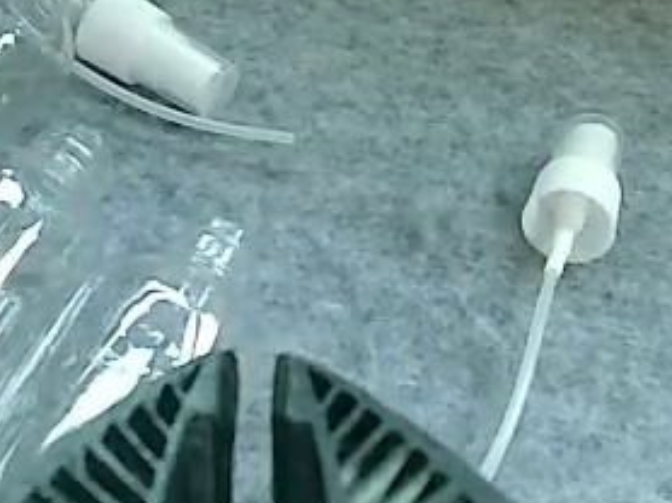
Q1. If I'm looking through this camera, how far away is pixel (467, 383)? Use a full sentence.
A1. In camera coordinates, pixel (467, 383) has a depth of 24.8 cm.

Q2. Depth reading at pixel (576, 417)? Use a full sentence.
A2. Seen from the camera, pixel (576, 417) lies at a depth of 24.7 cm.

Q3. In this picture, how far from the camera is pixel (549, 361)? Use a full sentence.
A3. Seen from the camera, pixel (549, 361) lies at a depth of 25.6 cm.

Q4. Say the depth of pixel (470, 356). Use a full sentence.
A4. The estimated depth of pixel (470, 356) from the camera is 25.3 cm.

